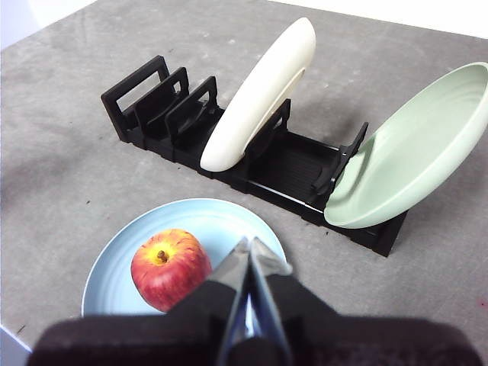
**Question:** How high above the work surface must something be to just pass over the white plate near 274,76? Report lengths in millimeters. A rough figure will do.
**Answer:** Its top is 187 millimetres up.

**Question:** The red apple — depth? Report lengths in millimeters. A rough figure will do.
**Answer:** 291 millimetres from the camera.

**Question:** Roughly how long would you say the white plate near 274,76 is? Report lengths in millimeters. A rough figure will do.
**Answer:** Maybe 178 millimetres.

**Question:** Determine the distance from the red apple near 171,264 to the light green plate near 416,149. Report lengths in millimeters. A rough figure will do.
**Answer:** roughly 266 millimetres

